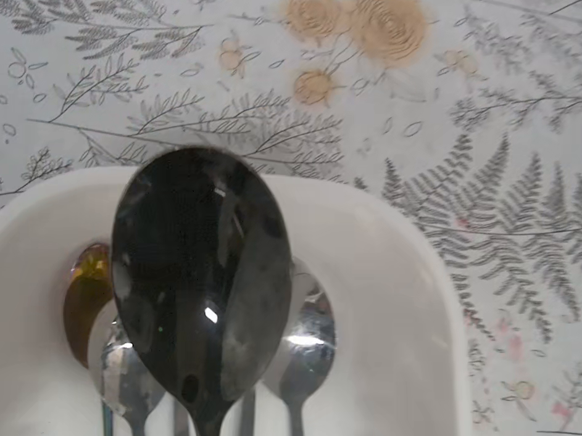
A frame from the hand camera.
**Taking 4 inches as the threshold, is point (189, 10) beyond it from the camera? Yes or no?**
yes

**So is point (448, 409) further from the camera than 3 inches, would you say? Yes or no?**
yes

**Between point (189, 10) and point (448, 409), how far is it? Answer in inches. Digits only.**
8.1

**What is the depth value of point (75, 160)? Answer in inches. Digits only.**
7.5

